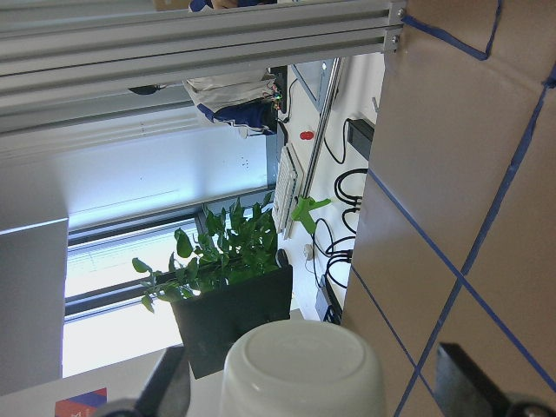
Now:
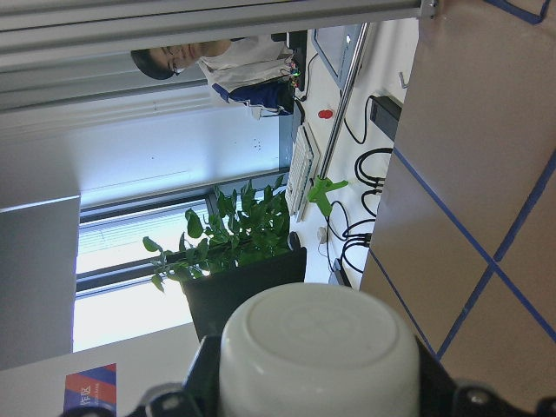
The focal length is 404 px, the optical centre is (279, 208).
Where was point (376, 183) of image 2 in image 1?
[355, 202]
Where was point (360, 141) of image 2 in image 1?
[340, 161]
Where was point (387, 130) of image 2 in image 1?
[362, 151]
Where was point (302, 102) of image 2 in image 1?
[285, 124]
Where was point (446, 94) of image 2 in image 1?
[412, 120]
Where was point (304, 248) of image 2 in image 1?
[290, 266]
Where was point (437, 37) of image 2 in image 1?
[401, 69]
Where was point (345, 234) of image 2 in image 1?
[329, 251]
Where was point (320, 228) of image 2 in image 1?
[306, 245]
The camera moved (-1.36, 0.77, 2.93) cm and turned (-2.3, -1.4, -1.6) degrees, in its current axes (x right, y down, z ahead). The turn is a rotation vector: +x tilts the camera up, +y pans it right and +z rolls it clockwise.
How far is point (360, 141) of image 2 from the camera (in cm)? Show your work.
In image 1: (340, 161)
Lens distortion: small
Corrected for the turn = (340, 161) rotated by (2.3, 1.4, 1.6) degrees = (352, 146)
Shift in x = 352 - 360 = -8 px, too small to triangulate
Depth by eye ~ 90.0 cm
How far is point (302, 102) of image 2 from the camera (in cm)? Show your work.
In image 1: (285, 124)
Lens distortion: small
Corrected for the turn = (285, 124) rotated by (2.3, 1.4, 1.6) degrees = (298, 107)
Shift in y = 107 - 102 = 5 px, too small to triangulate
Depth by eye ~ 123.2 cm
